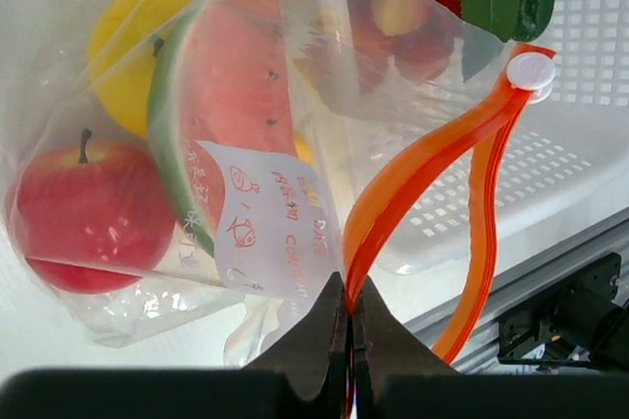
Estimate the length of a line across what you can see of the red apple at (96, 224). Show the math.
Real size ≈ 7.6 cm
Edge pixels: (56, 151), (129, 284)
Size in pixels = √((129 − 56)² + (284 − 151)²) = 152 px
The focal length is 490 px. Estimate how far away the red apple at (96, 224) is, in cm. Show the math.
Distance = focal length × real size / size in pixels = 490 × 7.6 / 152 = 24.5 cm
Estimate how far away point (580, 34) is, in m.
0.381
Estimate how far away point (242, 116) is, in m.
0.205
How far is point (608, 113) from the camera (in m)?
0.384
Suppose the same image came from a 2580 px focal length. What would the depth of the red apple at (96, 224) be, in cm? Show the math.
Distance = focal length × real size / size in pixels = 2580 × 7.6 / 152 = 129.0 cm
